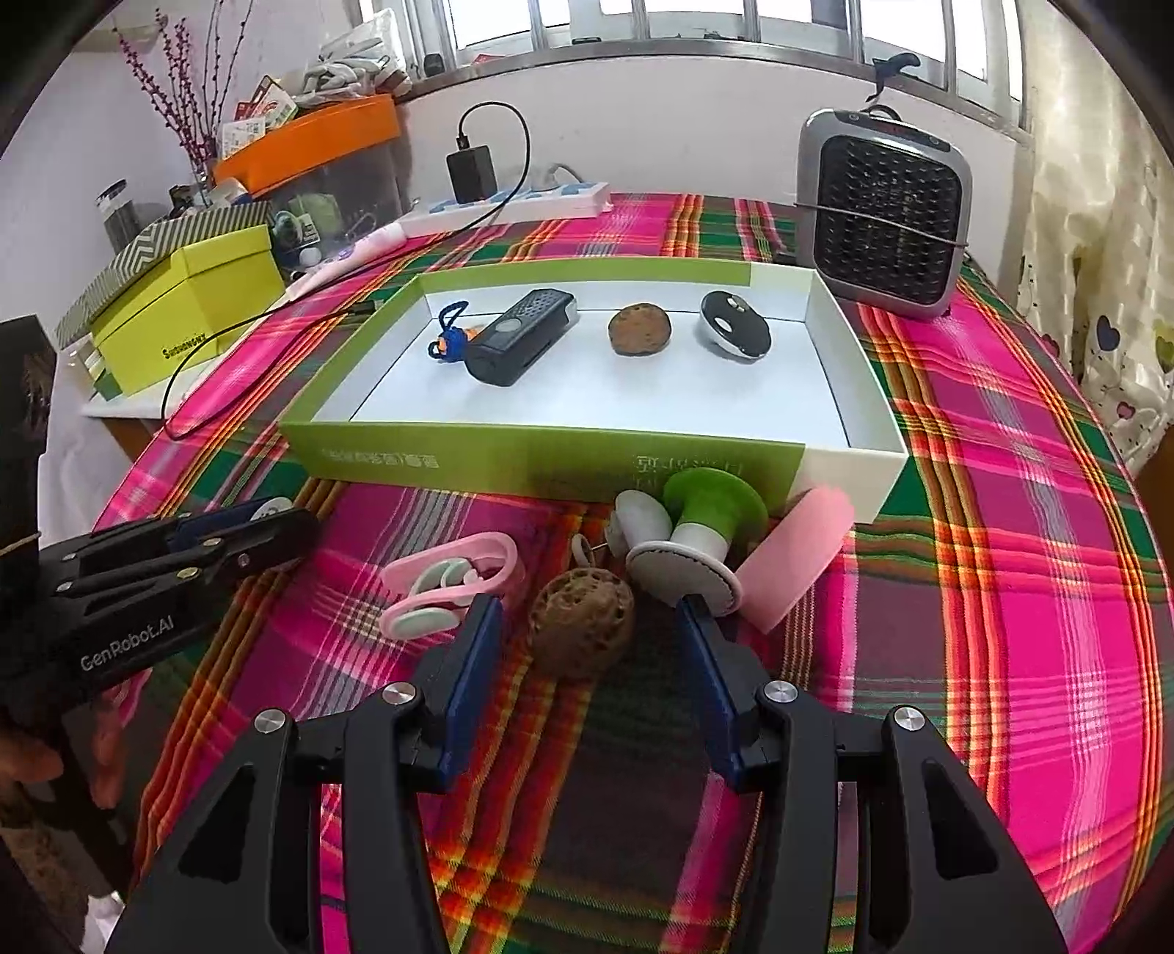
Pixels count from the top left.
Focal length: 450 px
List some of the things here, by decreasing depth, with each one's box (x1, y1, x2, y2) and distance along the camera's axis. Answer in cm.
1. plastic bin with orange lid: [215, 95, 402, 278]; 40.6 cm
2. pink plastic object: [285, 222, 407, 302]; 40.6 cm
3. black power adapter: [447, 134, 497, 204]; 39.8 cm
4. white power strip: [398, 183, 612, 238]; 38.7 cm
5. black and white round object: [699, 291, 771, 361]; 19.8 cm
6. black remote control: [464, 288, 577, 387]; 19.7 cm
7. green and white box: [280, 257, 908, 522]; 18.9 cm
8. gray electric heater: [797, 109, 972, 318]; 18.3 cm
9. pink plastic object: [380, 532, 525, 640]; 13.6 cm
10. pink plastic object: [735, 486, 854, 633]; 11.1 cm

